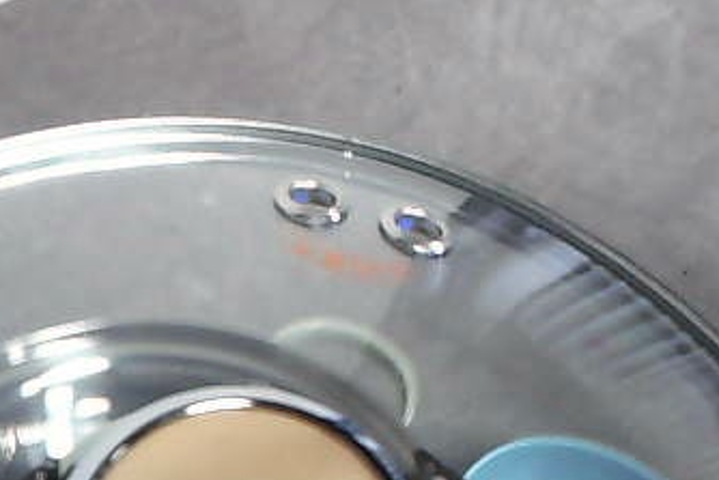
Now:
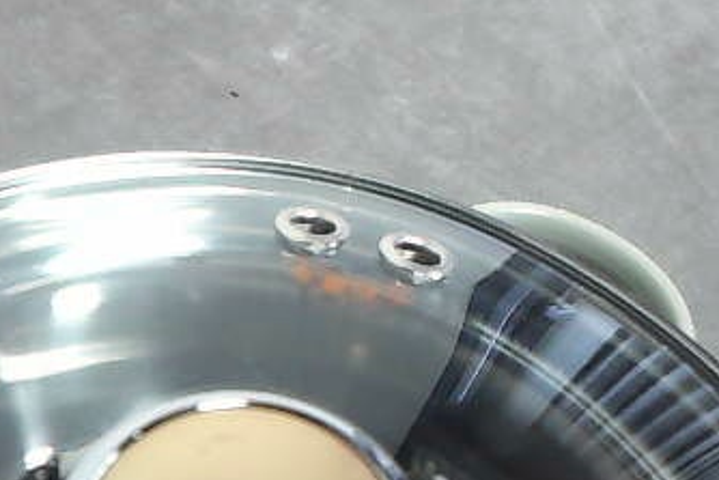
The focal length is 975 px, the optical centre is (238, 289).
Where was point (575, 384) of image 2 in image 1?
hidden
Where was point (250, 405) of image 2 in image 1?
moved
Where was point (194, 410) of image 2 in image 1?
moved
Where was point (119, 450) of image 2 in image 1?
moved
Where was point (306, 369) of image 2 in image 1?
hidden
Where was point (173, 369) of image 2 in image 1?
hidden
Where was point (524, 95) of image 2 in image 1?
hidden
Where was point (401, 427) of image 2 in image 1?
hidden
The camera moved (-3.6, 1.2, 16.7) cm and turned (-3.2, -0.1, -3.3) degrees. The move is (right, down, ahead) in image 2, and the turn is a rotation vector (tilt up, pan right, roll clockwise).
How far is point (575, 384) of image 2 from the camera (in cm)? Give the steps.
Same point in image 1: hidden, so can't triangulate
Depth by eye ≈ 17.3 cm
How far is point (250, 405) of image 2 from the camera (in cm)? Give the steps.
Same point in image 1: it moved, so can't triangulate
Depth by eye ≈ 11.4 cm
